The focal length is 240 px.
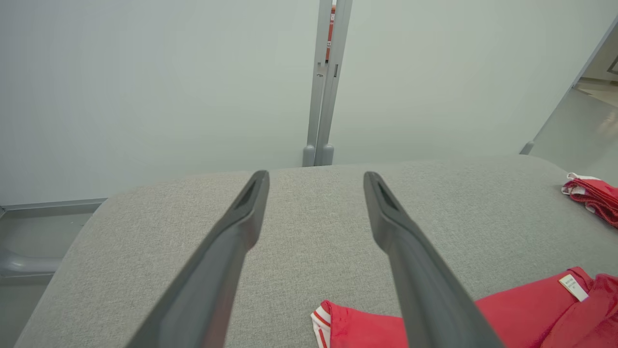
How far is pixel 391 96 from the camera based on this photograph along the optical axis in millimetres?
741

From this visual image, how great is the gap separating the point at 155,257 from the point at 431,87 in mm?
833

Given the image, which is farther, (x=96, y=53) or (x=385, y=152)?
(x=385, y=152)

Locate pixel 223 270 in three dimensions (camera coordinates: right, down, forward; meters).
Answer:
(-0.024, 0.029, 0.066)

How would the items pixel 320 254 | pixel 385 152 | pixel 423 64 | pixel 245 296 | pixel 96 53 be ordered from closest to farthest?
pixel 245 296 < pixel 320 254 < pixel 96 53 < pixel 423 64 < pixel 385 152

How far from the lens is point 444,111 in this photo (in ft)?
2.67

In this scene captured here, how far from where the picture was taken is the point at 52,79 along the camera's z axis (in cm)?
52.9

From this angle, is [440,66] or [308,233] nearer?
[308,233]

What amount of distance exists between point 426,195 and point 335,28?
1.522ft

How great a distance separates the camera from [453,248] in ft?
1.15

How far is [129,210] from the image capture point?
0.38 m

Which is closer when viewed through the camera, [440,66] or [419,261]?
[419,261]

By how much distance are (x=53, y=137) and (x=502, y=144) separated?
1.56m

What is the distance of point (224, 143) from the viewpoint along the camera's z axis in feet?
2.39

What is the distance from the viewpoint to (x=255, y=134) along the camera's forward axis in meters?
0.73

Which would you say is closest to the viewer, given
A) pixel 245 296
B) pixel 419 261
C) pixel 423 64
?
pixel 419 261

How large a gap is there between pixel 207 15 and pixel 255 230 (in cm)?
61.2

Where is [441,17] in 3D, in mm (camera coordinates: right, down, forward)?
(362, -406, 622)

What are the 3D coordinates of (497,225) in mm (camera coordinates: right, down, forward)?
(325, 102, 395)

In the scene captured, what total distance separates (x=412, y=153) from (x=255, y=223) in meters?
0.93

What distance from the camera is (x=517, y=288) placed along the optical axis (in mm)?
301

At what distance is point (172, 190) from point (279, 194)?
0.19m

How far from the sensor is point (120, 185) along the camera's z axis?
29.05 inches
